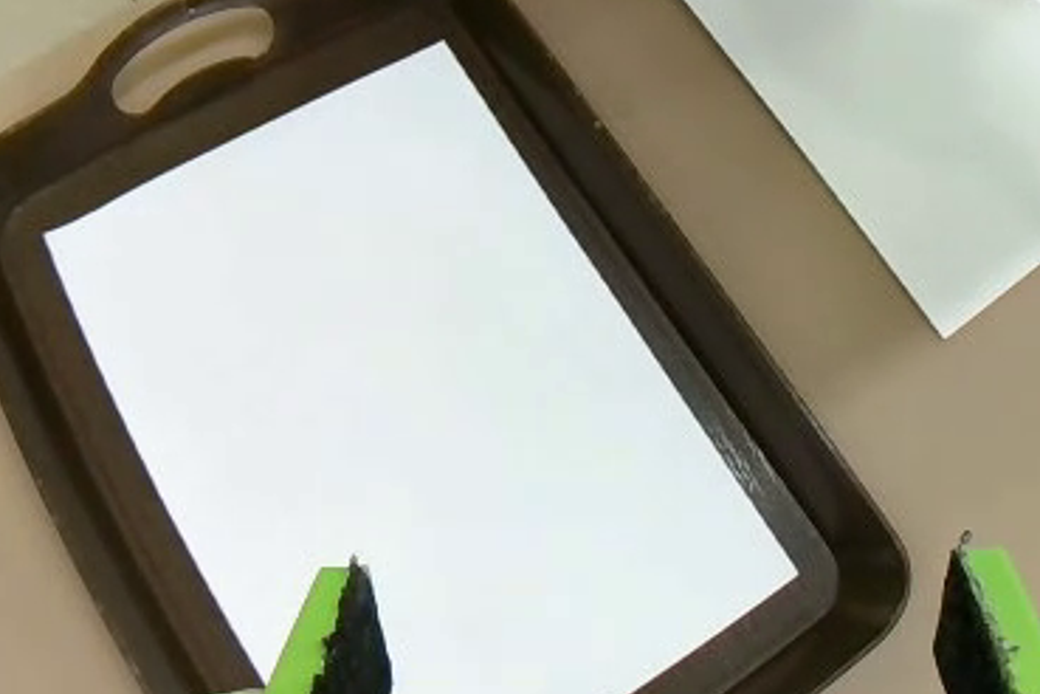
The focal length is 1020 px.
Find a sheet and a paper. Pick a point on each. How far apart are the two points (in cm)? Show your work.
Sheet: pixel (959, 122), depth: about 52.7 cm
Paper: pixel (364, 354), depth: about 42.1 cm
Offset across the image: about 31.2 cm
Depth offset = 52.7 - 42.1 = 10.6 cm
Straight-line distance = sqrt(offset across the image^2 + depth offset^2) = sqrt(31.2^2 + 10.6^2) = 33.0 cm
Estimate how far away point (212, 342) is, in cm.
40.9
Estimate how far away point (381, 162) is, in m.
0.454
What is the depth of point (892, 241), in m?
0.492
